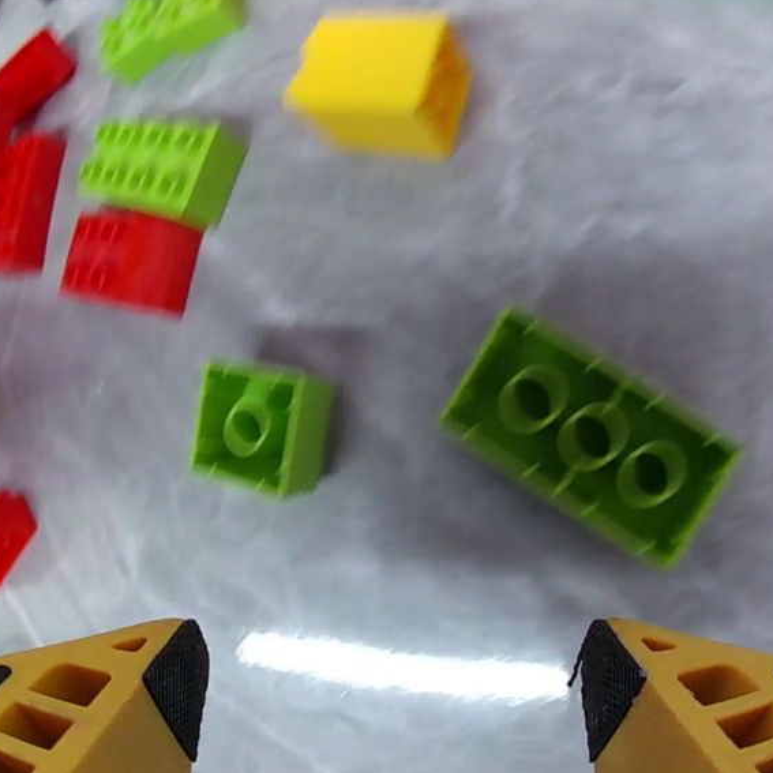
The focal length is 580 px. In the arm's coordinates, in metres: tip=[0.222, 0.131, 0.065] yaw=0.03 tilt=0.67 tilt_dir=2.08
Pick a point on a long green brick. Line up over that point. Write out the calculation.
Long green brick: at (590, 434)
Where the gripper would land: (475, 574)
Offset right in the image ≈ 0.030 m
Offset up in the image ≈ 0.037 m
Image right, in the arm's axes = (cos(yaw), sin(yaw)) = (cos(0.03), sin(0.03)) = (1.000, 0.030)
Image up, in the arm's axes = (-sin(yaw), cos(yaw)) = (-0.030, 1.000)
Move = offset right × image right + offset up × image up = 0.030 × (1.000, 0.030) + 0.037 × (-0.030, 1.000) = (0.029, 0.038) m
New position = tip + move = (0.222, 0.131) + (0.029, 0.038) = (0.251, 0.169) m
Length of the move = √(0.029² + 0.038²) = 0.048 m
Lined up already (within 0.02 m)? 0.048 ≥ 0.02, so no
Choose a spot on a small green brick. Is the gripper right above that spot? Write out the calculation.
Small green brick: at (261, 427)
Where the gripper would land: (475, 574)
Offset right in the image ≈ -0.055 m
Offset up in the image ≈ 0.040 m
Image right, in the arm's axes = (cos(yaw), sin(yaw)) = (cos(0.03), sin(0.03)) = (1.000, 0.030)
Image up, in the arm's axes = (-sin(yaw), cos(yaw)) = (-0.030, 1.000)
Move = offset right × image right + offset up × image up = -0.055 × (1.000, 0.030) + 0.040 × (-0.030, 1.000) = (-0.056, 0.038) m
New position = tip + move = (0.222, 0.131) + (-0.056, 0.038) = (0.166, 0.169) m
Length of the move = √((-0.056)² + 0.038²) = 0.068 m
Lined up (within 0.02 m)? 0.068 ≥ 0.02, so no
